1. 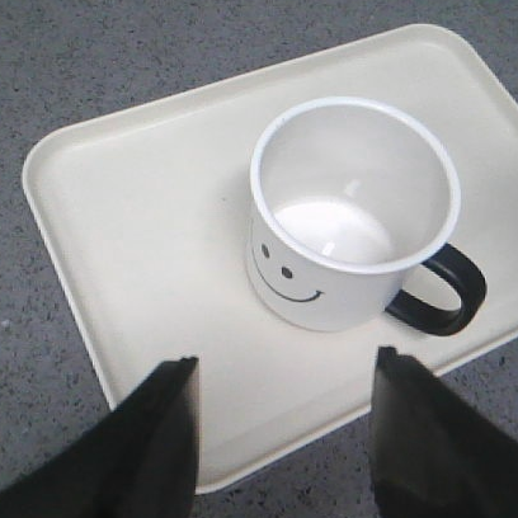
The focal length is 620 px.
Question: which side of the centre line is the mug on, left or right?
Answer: right

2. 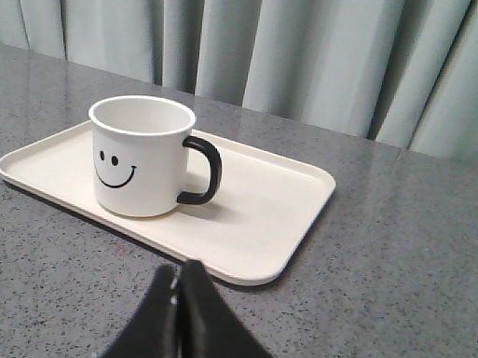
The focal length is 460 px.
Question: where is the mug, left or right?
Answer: left

